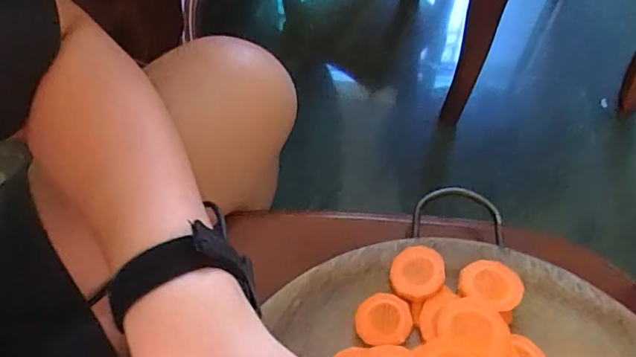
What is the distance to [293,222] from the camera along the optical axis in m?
0.438

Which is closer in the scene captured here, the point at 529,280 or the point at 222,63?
the point at 529,280

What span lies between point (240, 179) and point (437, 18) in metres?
0.988

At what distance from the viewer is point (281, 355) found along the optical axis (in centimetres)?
24.4

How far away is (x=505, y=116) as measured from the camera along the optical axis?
1.101 m

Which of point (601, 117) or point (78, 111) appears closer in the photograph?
point (78, 111)

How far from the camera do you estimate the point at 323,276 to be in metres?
0.367

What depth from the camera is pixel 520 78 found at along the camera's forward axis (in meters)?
1.149

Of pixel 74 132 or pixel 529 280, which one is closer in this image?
pixel 74 132

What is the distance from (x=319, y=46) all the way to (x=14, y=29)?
107.4cm

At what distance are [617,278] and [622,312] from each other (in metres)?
0.074

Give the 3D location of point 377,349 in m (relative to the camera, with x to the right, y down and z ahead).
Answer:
(0.038, 0.111, 0.332)

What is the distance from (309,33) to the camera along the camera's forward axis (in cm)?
133.5

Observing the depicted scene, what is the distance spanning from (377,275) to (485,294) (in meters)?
0.073

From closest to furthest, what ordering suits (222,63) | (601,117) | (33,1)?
(33,1), (222,63), (601,117)

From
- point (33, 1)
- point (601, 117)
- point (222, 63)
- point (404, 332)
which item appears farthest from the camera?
point (601, 117)

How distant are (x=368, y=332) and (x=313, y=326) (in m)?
0.037

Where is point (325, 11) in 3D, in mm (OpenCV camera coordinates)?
(20, -433, 1330)

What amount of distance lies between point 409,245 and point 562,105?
0.856 meters

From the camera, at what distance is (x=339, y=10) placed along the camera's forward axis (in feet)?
4.286

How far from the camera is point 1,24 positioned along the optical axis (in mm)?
266

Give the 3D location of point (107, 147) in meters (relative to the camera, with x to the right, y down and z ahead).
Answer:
(-0.122, -0.018, 0.297)

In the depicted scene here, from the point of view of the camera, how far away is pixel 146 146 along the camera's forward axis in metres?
0.301
